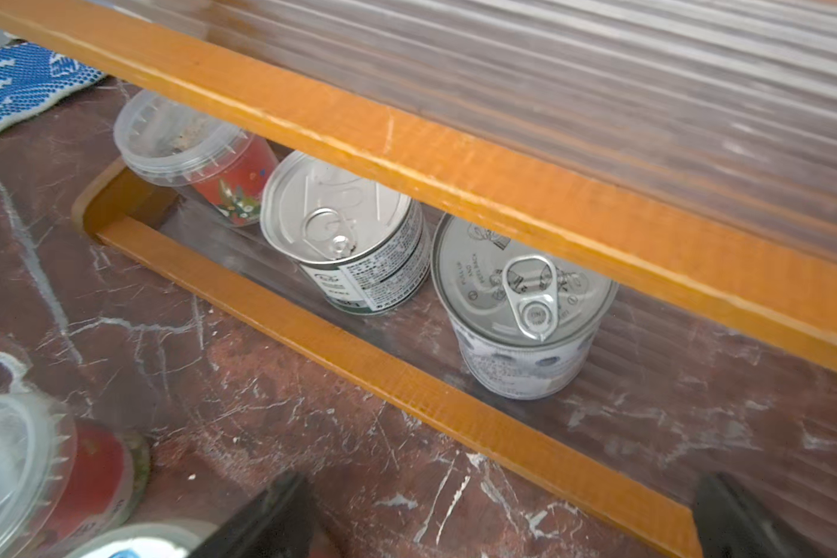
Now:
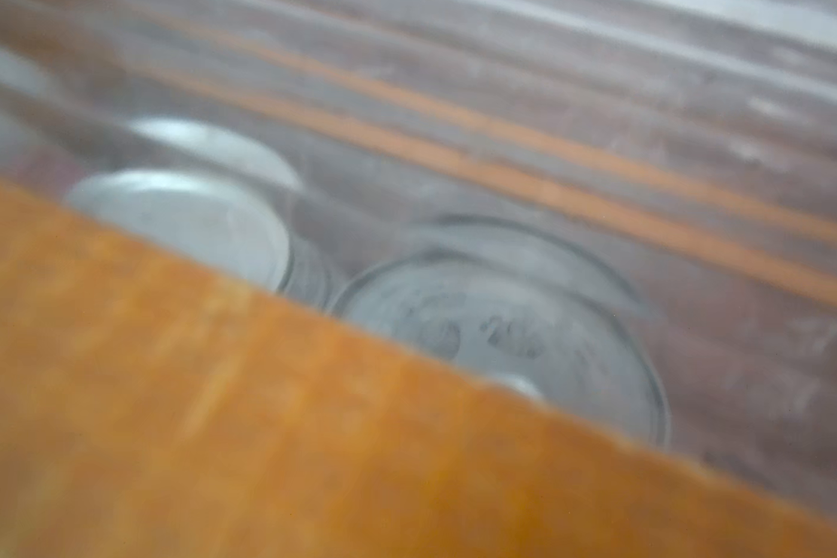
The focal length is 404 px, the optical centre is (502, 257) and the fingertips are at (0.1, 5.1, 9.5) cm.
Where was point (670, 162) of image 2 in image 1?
[668, 165]
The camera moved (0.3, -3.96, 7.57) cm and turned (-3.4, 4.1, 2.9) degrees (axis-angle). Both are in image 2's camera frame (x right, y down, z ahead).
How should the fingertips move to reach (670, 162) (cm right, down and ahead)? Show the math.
In image 1: (668, 165)
Lens distortion: small
With the camera's turn undone = (668, 165) rotated by (3.4, -4.1, -2.9) degrees = (632, 135)
Parallax in x = 632 - 670 = -38 px
Pixels from centre = 632 - 502 = 130 px
Depth = (focal length * move right - pixels from centre * move ahead) / parallax = (404 * 0.3 - 130 * 7.57) / (-38) = (121.2 - 984.1) / (-38) = -862.9 / (-38) = 22.7 cm
Right of the camera ~ 9.5 cm
Down from the camera ~ -5.0 cm
From the fingertips = (right, down, depth) - fingertips = (9.5, -5.0, 22.7) - (0.1, 5.1, 9.5) = (9.4, -10.1, 13.2) cm
Would the fingertips close on that exact spot? no
